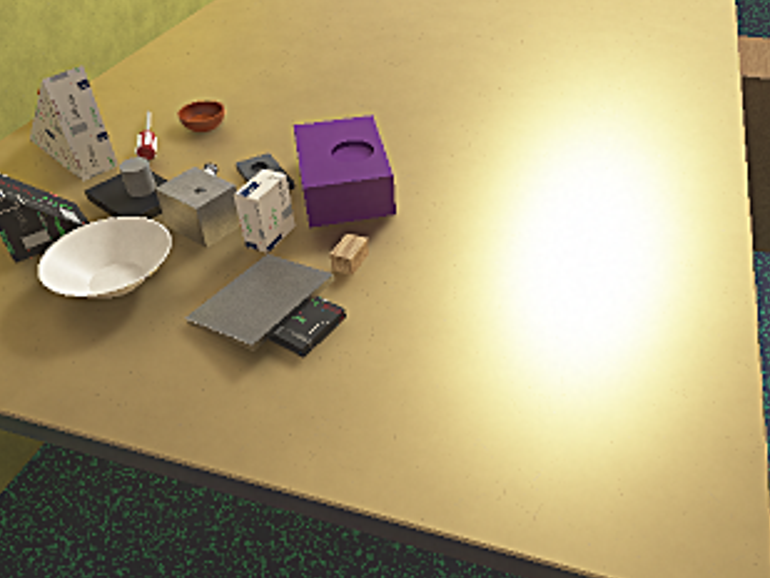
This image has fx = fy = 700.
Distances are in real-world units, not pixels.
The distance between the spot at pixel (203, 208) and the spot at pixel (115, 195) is 15 cm.
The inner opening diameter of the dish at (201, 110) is 6 cm.
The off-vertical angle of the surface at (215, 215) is 1 degree.
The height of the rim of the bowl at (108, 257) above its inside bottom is 3 cm.
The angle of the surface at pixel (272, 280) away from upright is 82 degrees.
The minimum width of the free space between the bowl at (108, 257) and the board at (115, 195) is 3 cm.
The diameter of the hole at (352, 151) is 5 cm.
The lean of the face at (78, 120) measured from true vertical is 0 degrees.
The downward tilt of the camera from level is 42 degrees.
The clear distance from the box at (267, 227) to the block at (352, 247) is 7 cm.
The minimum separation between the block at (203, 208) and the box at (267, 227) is 3 cm.
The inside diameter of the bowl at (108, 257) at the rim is 12 cm.
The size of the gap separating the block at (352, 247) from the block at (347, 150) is 5 cm.
